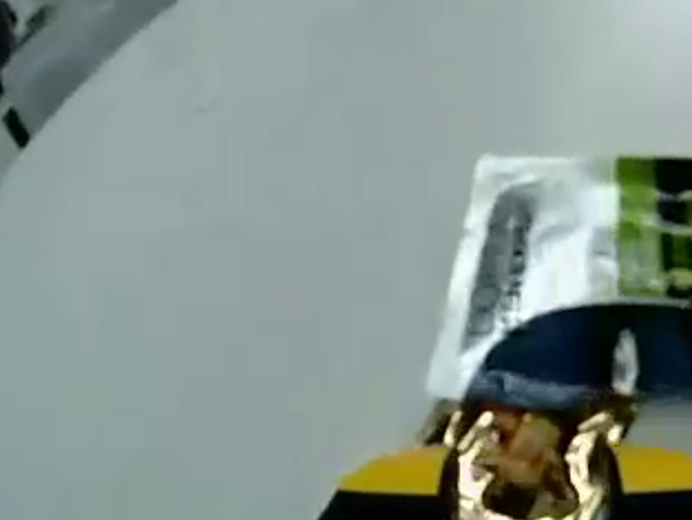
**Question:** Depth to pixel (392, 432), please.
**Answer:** 15.8 centimeters

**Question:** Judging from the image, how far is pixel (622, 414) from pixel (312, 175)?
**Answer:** 19.7 centimeters

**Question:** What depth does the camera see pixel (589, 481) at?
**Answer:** 11.8 centimeters

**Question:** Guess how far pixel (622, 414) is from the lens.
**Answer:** 12.5 centimeters

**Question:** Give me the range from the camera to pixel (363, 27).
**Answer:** 36.6 centimeters

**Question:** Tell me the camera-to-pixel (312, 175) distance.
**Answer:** 26.1 centimeters

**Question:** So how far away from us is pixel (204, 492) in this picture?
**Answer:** 17.6 centimeters

